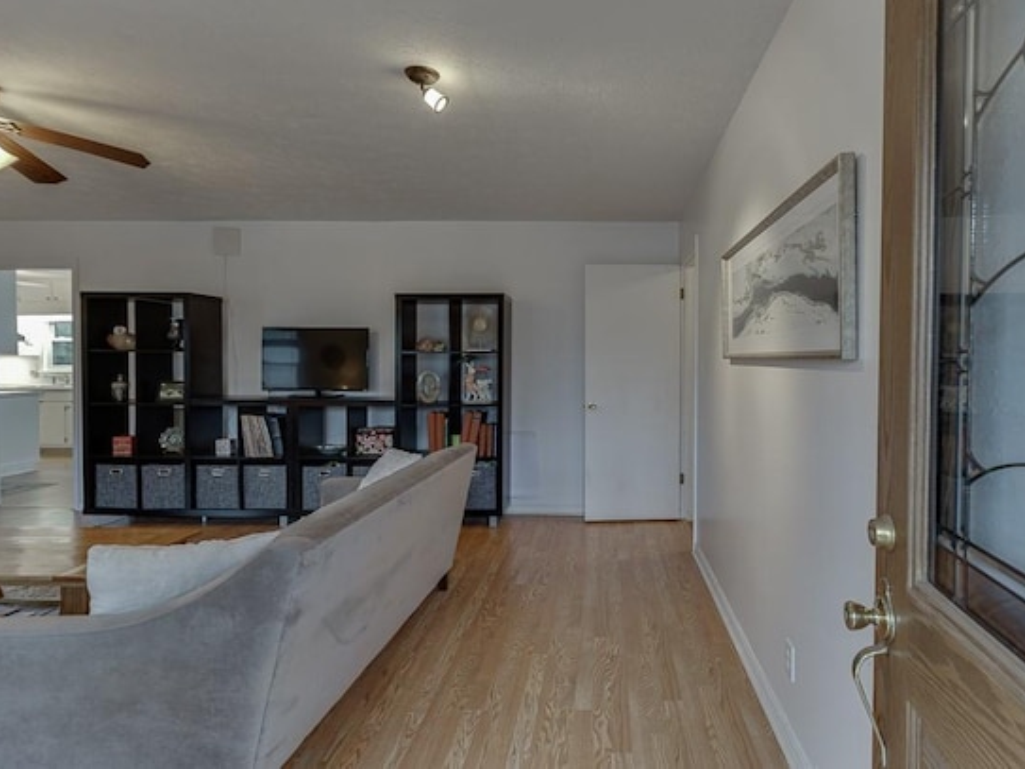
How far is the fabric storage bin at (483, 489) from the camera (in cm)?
469.9
